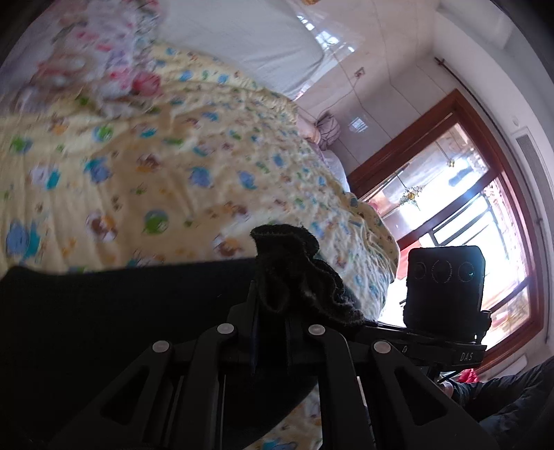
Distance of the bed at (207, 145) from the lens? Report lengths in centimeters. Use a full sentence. From the lens, the bed at (207, 145) is about 25.7 centimeters away.
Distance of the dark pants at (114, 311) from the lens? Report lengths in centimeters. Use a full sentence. From the lens, the dark pants at (114, 311) is about 9.2 centimeters away.
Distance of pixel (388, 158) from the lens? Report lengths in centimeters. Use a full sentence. From the lens, pixel (388, 158) is about 164.1 centimeters away.
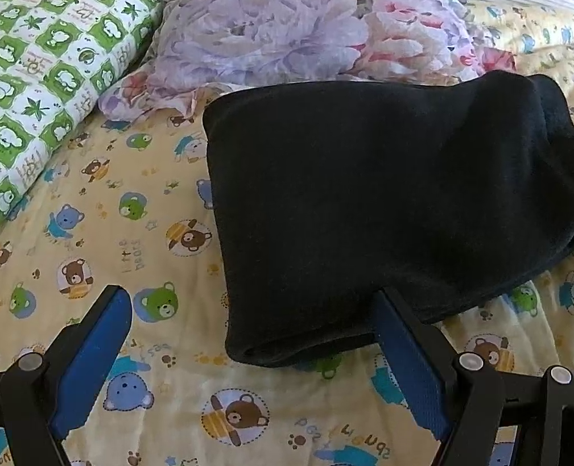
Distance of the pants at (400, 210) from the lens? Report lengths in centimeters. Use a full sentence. From the lens, the pants at (400, 210) is about 15.2 centimeters away.
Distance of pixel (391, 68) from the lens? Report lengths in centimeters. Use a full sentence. From the lens, pixel (391, 68) is about 30.8 centimeters away.
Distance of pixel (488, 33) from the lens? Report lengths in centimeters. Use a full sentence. From the lens, pixel (488, 33) is about 35.2 centimeters away.
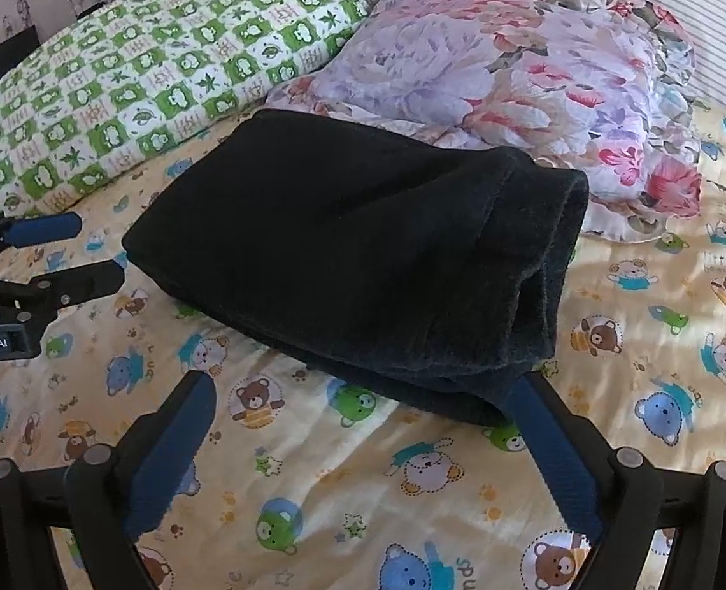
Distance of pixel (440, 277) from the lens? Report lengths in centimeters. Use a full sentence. From the lens, pixel (440, 277) is about 15.9 centimeters away.
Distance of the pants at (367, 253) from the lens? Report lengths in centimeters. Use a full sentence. From the lens, the pants at (367, 253) is about 17.8 centimeters away.
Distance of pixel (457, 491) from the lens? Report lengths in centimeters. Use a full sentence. From the lens, pixel (457, 491) is about 14.7 centimeters away.
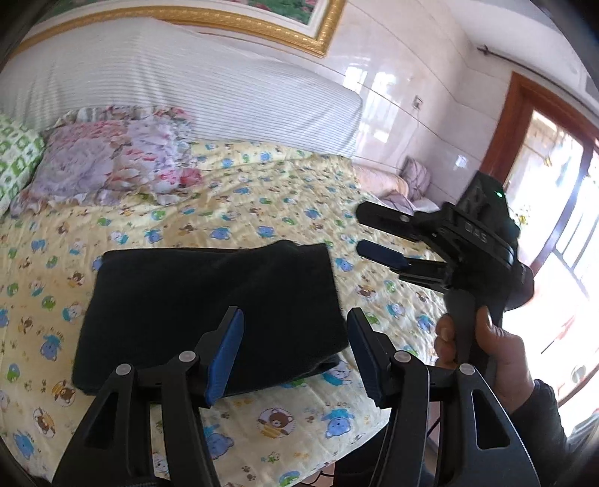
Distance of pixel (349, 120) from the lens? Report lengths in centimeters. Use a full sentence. From the lens, pixel (349, 120) is about 80.1 centimeters away.
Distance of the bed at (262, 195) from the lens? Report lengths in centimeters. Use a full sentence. From the lens, the bed at (262, 195) is about 47.2 centimeters away.
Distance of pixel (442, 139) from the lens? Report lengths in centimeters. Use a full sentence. From the lens, pixel (442, 139) is about 142.5 centimeters away.
